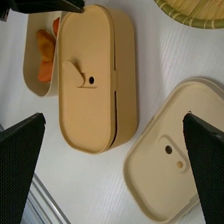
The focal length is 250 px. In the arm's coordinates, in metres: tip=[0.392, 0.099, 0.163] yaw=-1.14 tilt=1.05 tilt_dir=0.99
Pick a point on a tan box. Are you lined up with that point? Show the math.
Tan box: at (96, 77)
Spot straight below the gripper: (205, 101)
Gap right in the picture ≈ -0.124 m
Gap up in the picture ≈ 0.023 m
Picture right, in the arm's axes = (cos(yaw), sin(yaw)) = (cos(-1.14), sin(-1.14)) = (0.418, -0.909)
Picture up, in the arm's axes = (-sin(yaw), cos(yaw)) = (0.909, 0.418)
Move = gap right × picture right + gap up × picture up = -0.124 × (0.418, -0.909) + 0.023 × (0.909, 0.418) = (-0.031, 0.122) m
Target = tip + move = (0.392, 0.099) + (-0.031, 0.122) = (0.361, 0.221) m
Distance to move = √((-0.031)² + 0.122²) = 0.126 m
Lined up (within 0.02 m)? 0.126 ≥ 0.02, so no
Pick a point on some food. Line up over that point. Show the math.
Food: at (45, 51)
Spot straight below the gripper: (205, 101)
Gap right in the picture ≈ -0.275 m
Gap up in the picture ≈ 0.065 m
Picture right, in the arm's axes = (cos(yaw), sin(yaw)) = (cos(-1.14), sin(-1.14)) = (0.418, -0.909)
Picture up, in the arm's axes = (-sin(yaw), cos(yaw)) = (0.909, 0.418)
Move = gap right × picture right + gap up × picture up = -0.275 × (0.418, -0.909) + 0.065 × (0.909, 0.418) = (-0.056, 0.277) m
Target = tip + move = (0.392, 0.099) + (-0.056, 0.277) = (0.336, 0.376) m
Distance to move = √((-0.056)² + 0.277²) = 0.283 m
Lined up already (within 0.02 m)? 0.283 ≥ 0.02, so no
